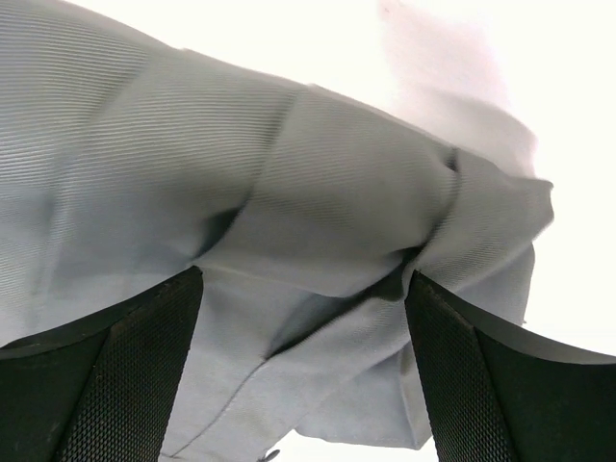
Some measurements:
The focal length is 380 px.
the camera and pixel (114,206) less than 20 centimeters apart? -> Yes.
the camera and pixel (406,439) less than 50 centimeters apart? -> Yes.
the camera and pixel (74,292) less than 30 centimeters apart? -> Yes.
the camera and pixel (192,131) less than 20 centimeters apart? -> Yes.
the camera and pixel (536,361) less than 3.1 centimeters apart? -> No.
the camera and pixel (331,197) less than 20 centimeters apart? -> Yes.
